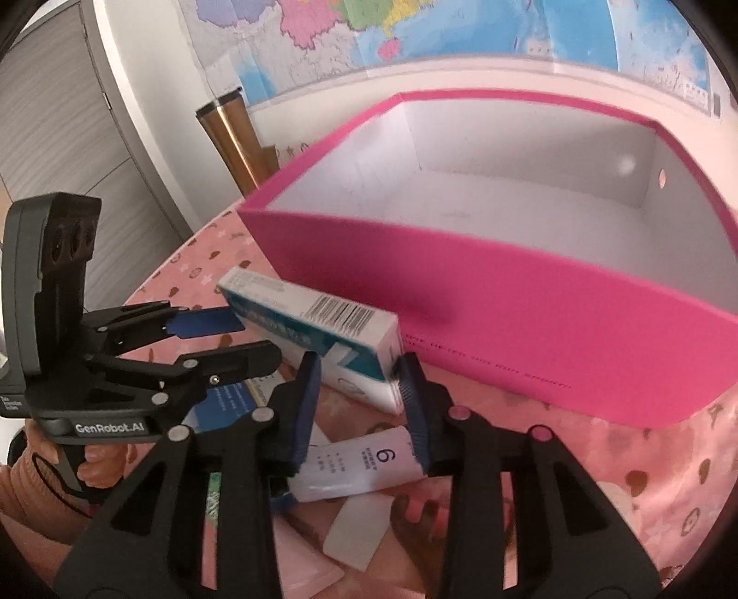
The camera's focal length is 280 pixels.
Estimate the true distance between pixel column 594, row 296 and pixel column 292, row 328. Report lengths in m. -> about 0.124 metres
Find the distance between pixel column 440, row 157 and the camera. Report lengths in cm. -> about 30.3 centimetres
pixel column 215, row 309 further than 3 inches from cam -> yes
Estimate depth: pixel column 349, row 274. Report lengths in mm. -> about 136 millimetres
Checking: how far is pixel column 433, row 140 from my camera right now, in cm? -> about 28.9 centimetres
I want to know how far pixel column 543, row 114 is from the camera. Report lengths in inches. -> about 7.6 inches
